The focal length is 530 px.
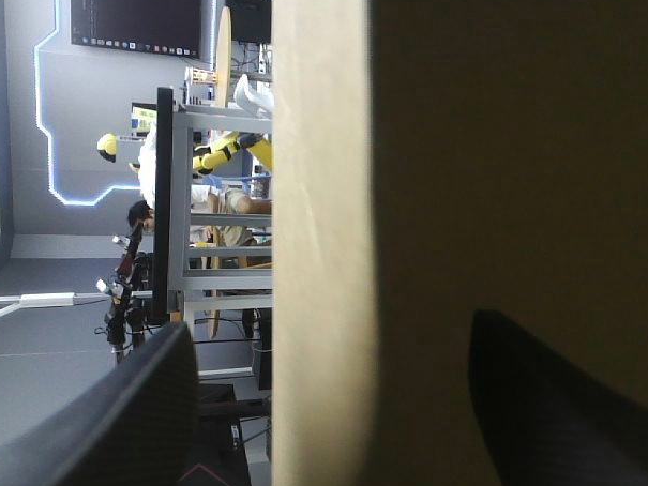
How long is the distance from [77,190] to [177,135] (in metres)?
3.600

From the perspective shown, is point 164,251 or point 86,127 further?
point 86,127

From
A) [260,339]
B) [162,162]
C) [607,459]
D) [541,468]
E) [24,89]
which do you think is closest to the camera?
[607,459]

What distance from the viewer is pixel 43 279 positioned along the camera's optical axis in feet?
14.258

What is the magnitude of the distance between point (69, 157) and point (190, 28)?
153.6 centimetres

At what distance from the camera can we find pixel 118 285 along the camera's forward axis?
80.71 inches

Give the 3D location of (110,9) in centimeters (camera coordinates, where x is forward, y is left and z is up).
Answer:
(428.3, 174.1, 191.7)

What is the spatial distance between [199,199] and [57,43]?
2.034m

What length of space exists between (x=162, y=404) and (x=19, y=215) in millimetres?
5289

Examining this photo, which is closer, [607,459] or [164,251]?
[607,459]

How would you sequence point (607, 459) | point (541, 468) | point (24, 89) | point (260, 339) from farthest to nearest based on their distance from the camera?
1. point (24, 89)
2. point (260, 339)
3. point (541, 468)
4. point (607, 459)

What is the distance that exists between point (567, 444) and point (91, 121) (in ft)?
16.504

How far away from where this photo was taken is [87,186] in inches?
185.77

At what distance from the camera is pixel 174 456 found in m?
0.107

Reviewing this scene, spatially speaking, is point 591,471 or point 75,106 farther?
point 75,106

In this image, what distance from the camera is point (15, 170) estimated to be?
4550 millimetres

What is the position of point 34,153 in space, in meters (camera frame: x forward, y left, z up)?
(4.531, 2.461, 0.766)

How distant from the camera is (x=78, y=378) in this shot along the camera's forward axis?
10.757 feet

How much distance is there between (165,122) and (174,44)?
11.195ft

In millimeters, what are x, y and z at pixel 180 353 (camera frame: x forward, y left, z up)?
(109, 29, -22)

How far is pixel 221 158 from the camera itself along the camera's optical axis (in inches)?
137.05

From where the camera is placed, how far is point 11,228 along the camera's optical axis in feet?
15.147

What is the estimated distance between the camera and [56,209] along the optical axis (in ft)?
15.542
